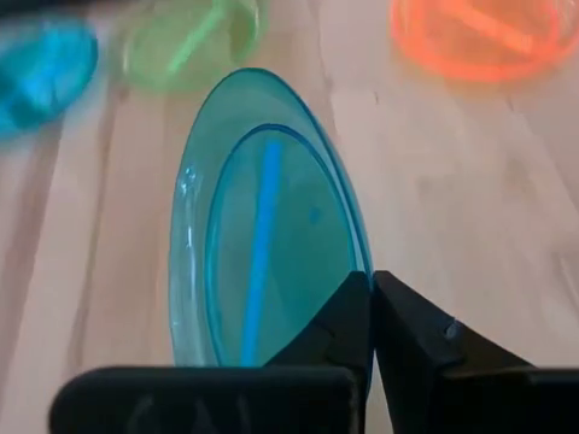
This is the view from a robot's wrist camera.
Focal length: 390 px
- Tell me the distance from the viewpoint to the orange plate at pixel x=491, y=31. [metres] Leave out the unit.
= 0.311
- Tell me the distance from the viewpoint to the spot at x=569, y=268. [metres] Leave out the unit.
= 0.213
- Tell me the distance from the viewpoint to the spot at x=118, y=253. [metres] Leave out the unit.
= 0.287
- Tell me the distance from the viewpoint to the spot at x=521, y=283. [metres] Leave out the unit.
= 0.216
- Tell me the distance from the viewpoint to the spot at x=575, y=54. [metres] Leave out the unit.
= 0.283
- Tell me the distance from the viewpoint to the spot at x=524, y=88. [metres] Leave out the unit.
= 0.278
